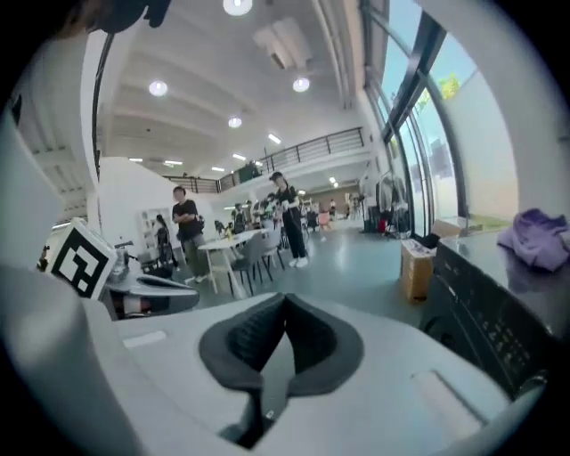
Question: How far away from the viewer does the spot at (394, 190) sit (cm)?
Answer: 241.1 cm

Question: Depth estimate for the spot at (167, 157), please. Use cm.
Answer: 467.5 cm

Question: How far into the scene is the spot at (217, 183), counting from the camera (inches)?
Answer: 243.0 in

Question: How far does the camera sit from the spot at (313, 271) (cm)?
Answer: 208.3 cm

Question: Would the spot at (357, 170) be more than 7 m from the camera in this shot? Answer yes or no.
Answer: No

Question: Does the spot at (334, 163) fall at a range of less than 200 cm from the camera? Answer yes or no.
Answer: No

